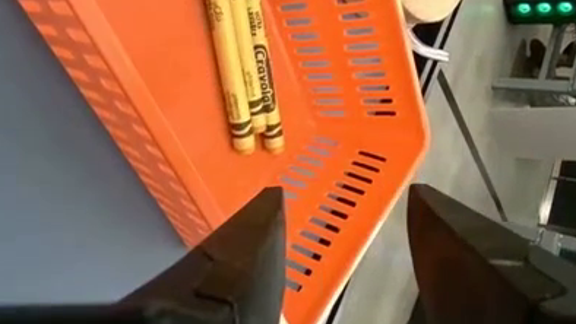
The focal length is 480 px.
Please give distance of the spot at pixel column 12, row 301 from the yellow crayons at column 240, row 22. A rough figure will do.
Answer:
About 5 in.
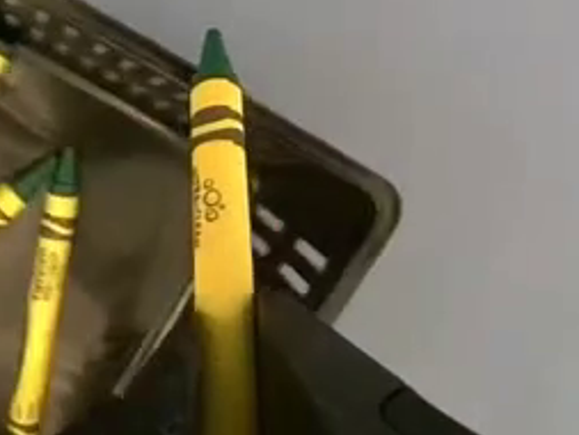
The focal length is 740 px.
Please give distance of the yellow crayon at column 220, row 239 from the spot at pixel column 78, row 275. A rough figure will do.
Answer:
About 4 in.
